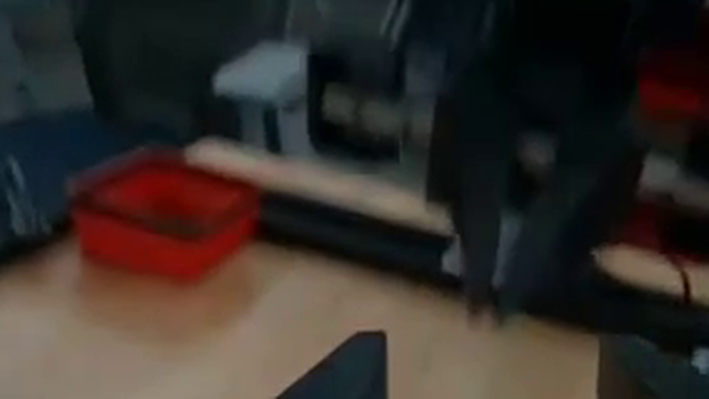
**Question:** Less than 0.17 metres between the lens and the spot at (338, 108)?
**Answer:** no

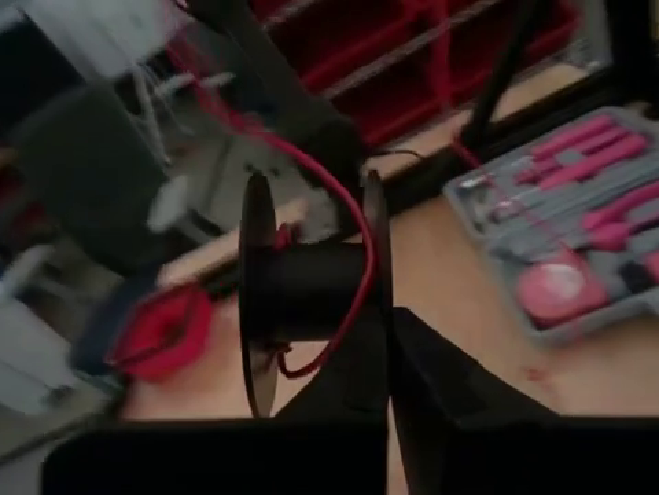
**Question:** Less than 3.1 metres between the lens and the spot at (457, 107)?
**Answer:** yes

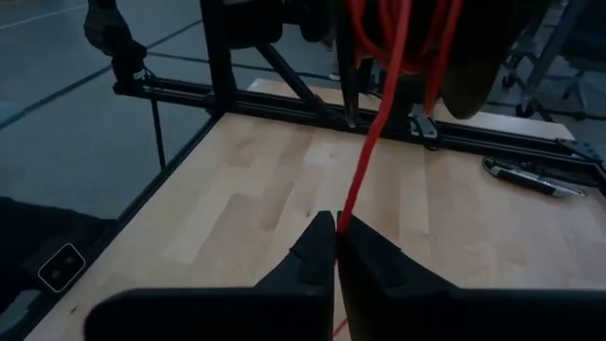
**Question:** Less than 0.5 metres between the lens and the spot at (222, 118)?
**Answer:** no

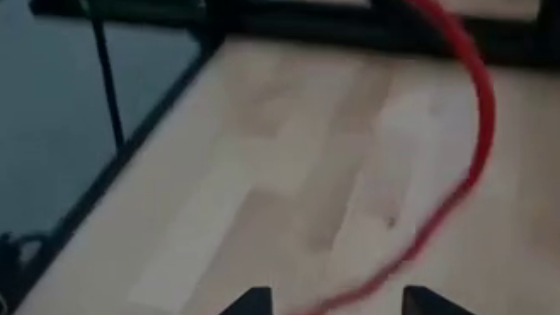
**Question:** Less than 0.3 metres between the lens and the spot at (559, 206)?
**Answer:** no

